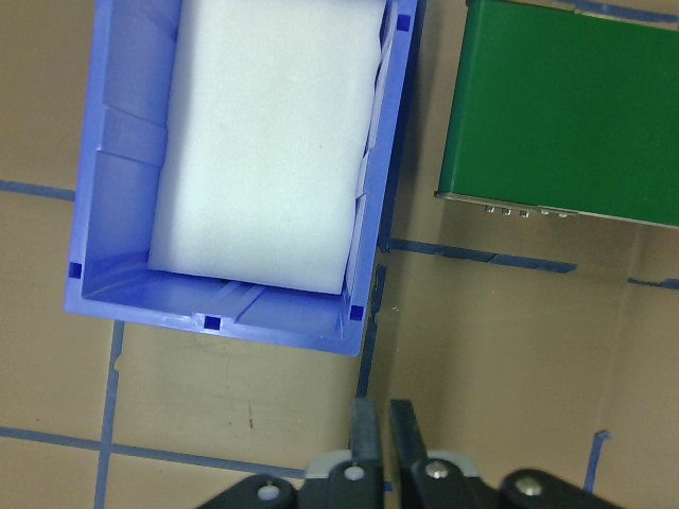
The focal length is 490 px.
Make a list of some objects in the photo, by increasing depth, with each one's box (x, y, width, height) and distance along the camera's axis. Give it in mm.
blue plastic bin: [65, 0, 354, 355], 351 mm
green metal box: [436, 0, 243, 226], 383 mm
white foam sheet: [149, 0, 236, 294], 420 mm

